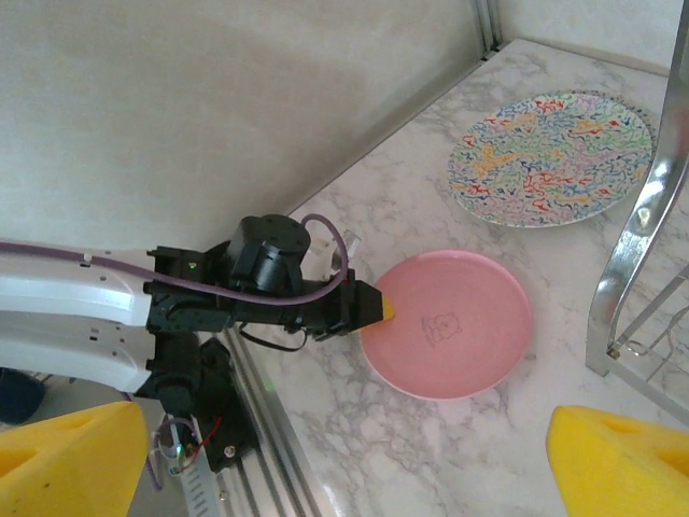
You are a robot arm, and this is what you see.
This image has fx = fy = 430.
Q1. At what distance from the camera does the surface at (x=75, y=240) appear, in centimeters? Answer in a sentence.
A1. In this image, the depth of the surface at (x=75, y=240) is roughly 68.8 centimeters.

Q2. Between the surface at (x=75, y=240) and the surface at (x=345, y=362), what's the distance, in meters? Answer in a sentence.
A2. In the real scene, the surface at (x=75, y=240) and the surface at (x=345, y=362) are separated by 0.489 meters, point to point.

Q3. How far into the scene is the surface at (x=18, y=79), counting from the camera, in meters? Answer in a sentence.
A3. From the lens, the surface at (x=18, y=79) is about 0.536 meters away.

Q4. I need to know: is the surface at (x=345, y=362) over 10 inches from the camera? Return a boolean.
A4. true

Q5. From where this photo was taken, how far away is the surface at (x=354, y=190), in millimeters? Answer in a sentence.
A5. From the lens, the surface at (x=354, y=190) is about 737 millimeters away.

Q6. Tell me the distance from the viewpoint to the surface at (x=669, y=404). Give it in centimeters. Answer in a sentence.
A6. The estimated depth of the surface at (x=669, y=404) from the camera is 35.6 centimeters.

